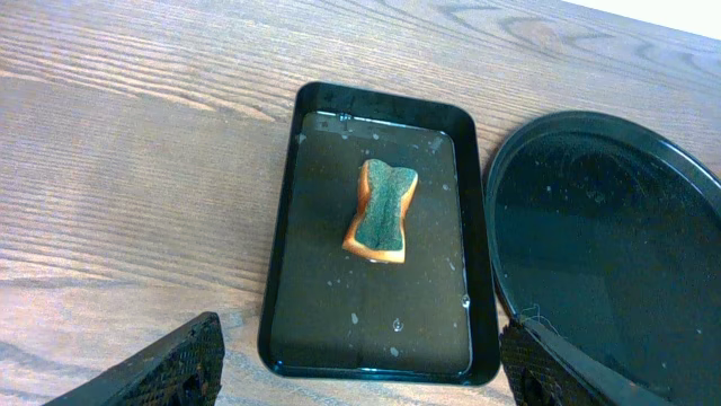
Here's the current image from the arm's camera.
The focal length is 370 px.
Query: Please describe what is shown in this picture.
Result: A sponge with a dark green top and an orange-yellow base lies in a black rectangular tray on a wooden surface, beside a dark round object and with gripper fingers visible at the lower edge.
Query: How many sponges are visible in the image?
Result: One sponge.
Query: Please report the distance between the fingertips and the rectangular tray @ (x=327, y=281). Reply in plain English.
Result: From the fingertips, the distance to the rectangular tray @ (x=327, y=281) comes to 9.0 inches.
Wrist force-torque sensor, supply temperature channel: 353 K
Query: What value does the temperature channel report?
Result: The temperature channel reports 353 K.
